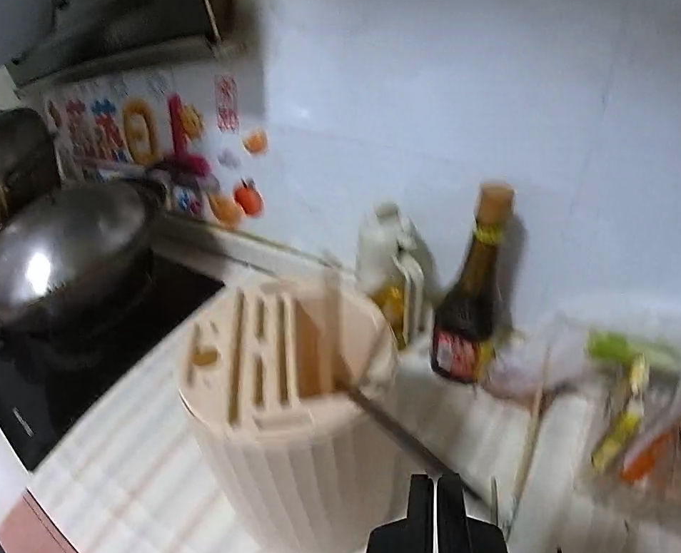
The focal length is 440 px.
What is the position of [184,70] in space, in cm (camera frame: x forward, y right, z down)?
(59.3, -24.9, -32.4)

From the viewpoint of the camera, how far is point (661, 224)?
1.103 ft

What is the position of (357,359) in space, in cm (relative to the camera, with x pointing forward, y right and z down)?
(28.2, 1.1, 5.4)

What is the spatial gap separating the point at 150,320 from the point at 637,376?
0.62 meters

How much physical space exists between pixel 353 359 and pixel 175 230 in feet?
2.02

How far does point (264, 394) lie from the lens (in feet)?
0.80

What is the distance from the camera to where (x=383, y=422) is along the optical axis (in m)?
0.26

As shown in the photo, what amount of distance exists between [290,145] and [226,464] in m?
0.42

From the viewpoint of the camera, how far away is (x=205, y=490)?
0.39 metres

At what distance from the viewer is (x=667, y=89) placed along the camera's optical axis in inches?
10.92

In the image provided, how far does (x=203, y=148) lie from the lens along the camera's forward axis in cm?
65.6

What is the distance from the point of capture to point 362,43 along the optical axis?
429mm

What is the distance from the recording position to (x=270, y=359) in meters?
0.26

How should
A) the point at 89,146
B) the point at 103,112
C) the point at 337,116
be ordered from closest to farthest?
the point at 337,116 < the point at 103,112 < the point at 89,146

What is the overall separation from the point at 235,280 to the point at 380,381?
1.567 ft

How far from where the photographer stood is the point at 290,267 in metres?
0.66

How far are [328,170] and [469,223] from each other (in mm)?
190

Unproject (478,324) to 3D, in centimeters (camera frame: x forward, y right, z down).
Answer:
(43.7, 14.3, 4.8)

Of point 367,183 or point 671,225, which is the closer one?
point 671,225

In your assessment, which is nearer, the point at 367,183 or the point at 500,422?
the point at 500,422

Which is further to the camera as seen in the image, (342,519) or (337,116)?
(337,116)

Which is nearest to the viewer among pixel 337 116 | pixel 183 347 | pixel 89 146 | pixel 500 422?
pixel 183 347

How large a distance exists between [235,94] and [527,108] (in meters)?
0.39
